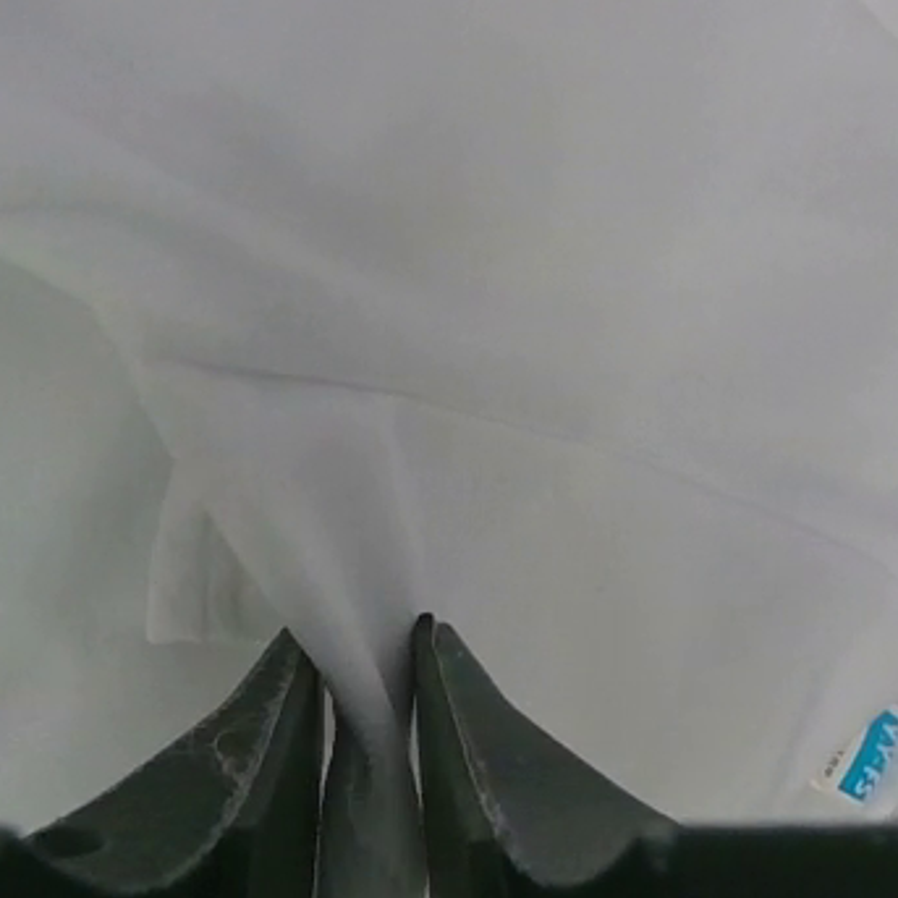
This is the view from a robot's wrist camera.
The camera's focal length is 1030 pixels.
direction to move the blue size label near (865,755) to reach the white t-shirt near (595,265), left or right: left
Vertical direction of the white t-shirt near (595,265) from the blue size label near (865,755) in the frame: up
